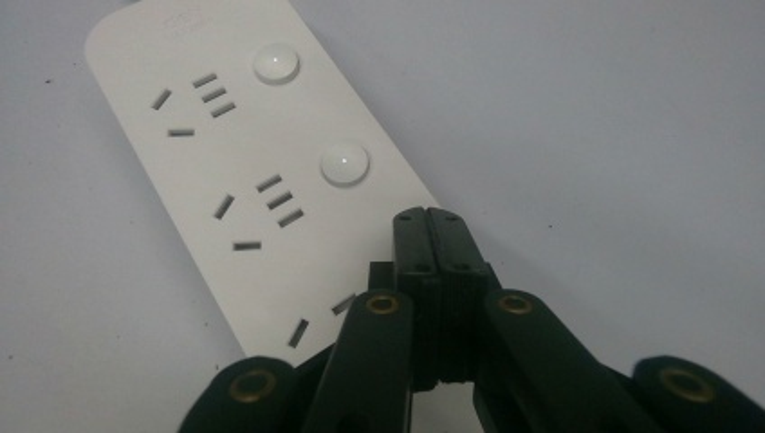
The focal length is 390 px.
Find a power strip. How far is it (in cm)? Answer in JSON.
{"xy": [285, 179], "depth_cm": 11.3}
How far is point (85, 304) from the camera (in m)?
0.129
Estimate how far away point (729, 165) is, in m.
0.161
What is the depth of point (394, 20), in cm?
17.1
